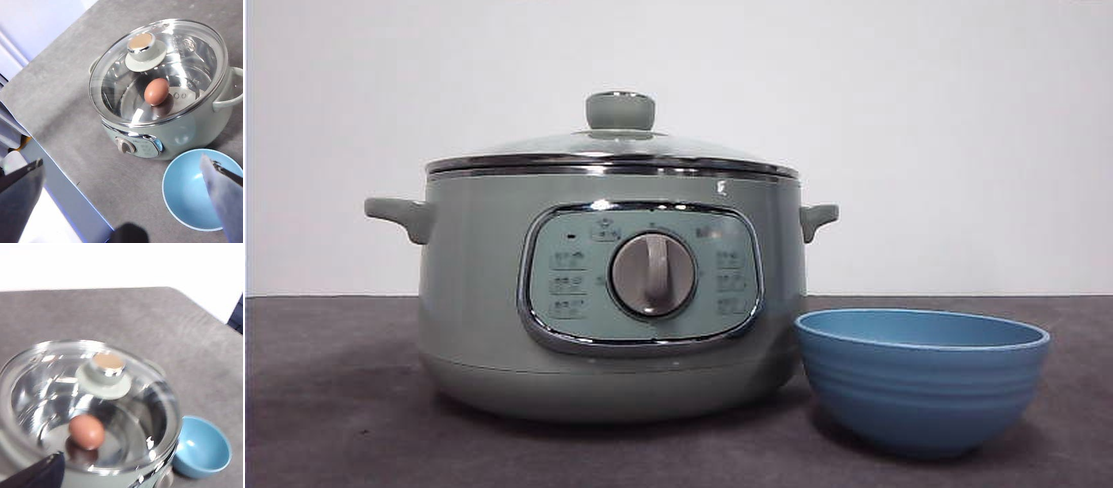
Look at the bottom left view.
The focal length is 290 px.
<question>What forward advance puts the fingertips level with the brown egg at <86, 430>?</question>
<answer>Along where the gripper points, the separation between its tips and the brown egg at <86, 430> is 255 millimeters.</answer>
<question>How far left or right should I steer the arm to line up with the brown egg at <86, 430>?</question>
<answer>The lateral shift required before the jaws line up with the brown egg at <86, 430> is 101 millimeters to the left.</answer>
